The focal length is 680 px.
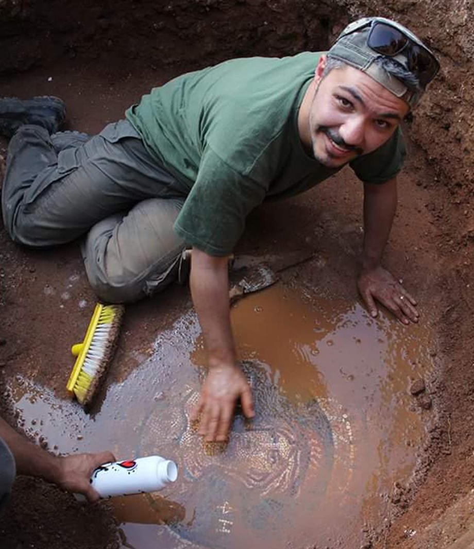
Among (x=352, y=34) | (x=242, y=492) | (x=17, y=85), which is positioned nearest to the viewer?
(x=352, y=34)

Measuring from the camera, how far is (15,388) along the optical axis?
222 centimetres

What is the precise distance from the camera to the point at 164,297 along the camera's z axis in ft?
7.80

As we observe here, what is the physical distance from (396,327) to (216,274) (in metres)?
0.73

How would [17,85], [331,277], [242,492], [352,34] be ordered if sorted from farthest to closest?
[17,85], [331,277], [242,492], [352,34]

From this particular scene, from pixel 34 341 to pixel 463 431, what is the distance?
1402 mm

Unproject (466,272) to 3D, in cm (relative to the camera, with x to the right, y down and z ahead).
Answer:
(79, -1, 237)

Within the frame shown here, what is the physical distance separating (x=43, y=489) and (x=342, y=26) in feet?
6.47

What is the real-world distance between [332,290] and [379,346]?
10.2 inches

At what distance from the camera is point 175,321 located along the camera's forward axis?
7.66 ft

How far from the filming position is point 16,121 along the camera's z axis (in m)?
2.68

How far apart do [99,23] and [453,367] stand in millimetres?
1913

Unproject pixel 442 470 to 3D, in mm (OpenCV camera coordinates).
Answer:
(596, 569, 1982)

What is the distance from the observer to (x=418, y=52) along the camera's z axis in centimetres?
164

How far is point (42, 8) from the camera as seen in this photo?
2.69 meters

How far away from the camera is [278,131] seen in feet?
5.80

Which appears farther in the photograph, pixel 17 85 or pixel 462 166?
pixel 17 85

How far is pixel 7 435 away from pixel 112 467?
0.29m

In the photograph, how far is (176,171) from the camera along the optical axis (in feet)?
7.34

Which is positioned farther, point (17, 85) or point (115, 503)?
point (17, 85)

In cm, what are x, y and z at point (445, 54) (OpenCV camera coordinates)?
(73, -77, 238)

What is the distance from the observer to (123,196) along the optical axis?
2387mm

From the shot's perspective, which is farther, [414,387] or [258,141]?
[414,387]
